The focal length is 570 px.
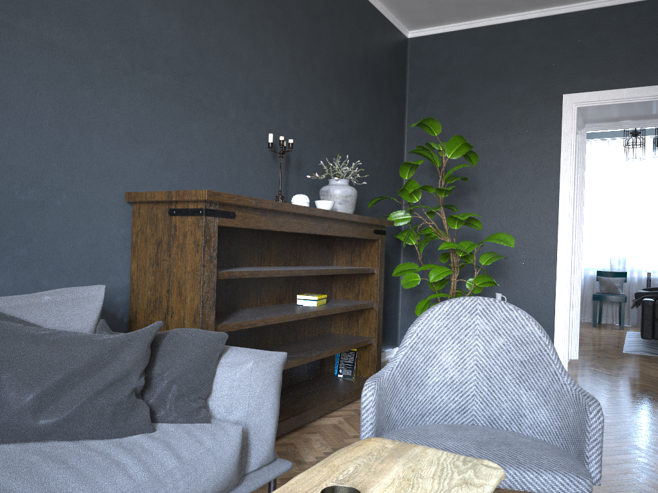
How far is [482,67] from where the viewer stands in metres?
4.94

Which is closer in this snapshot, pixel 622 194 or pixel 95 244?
pixel 95 244

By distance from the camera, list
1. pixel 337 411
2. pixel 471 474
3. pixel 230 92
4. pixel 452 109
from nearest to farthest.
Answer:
1. pixel 471 474
2. pixel 230 92
3. pixel 337 411
4. pixel 452 109

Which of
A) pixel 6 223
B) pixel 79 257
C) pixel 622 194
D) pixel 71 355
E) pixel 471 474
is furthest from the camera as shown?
pixel 622 194

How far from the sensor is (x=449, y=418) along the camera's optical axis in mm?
1836

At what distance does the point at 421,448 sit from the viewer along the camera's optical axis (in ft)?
3.83

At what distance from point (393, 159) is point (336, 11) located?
144 cm

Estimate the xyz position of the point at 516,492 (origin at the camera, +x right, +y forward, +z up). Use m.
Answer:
(0.76, 2.29, -0.95)

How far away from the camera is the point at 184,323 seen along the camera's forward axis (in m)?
2.32

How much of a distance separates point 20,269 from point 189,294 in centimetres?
61

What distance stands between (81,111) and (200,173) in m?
0.72

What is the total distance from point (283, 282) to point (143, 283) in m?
1.18

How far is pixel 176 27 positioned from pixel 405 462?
2343mm

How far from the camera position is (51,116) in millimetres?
2138

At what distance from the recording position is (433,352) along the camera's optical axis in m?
1.84

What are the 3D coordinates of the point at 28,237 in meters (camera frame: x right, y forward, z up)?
(-1.09, 2.08, 0.06)

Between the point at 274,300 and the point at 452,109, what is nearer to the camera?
the point at 274,300

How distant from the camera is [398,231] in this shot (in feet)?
17.2

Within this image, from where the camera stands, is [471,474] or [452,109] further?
[452,109]

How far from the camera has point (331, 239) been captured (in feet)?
13.1

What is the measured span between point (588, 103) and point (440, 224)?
1527 millimetres

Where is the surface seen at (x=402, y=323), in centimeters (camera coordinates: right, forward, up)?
(68, 527, -63)

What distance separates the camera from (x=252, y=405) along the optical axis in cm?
184
